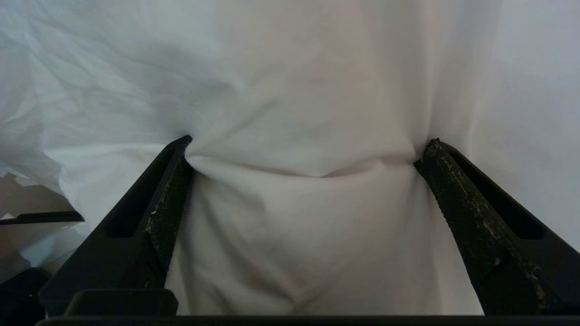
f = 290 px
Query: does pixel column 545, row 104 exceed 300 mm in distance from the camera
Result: nope
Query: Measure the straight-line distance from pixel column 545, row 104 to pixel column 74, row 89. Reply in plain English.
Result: Close to 189 mm.
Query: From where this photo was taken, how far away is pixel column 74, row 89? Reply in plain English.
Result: It's roughly 118 mm from the lens.
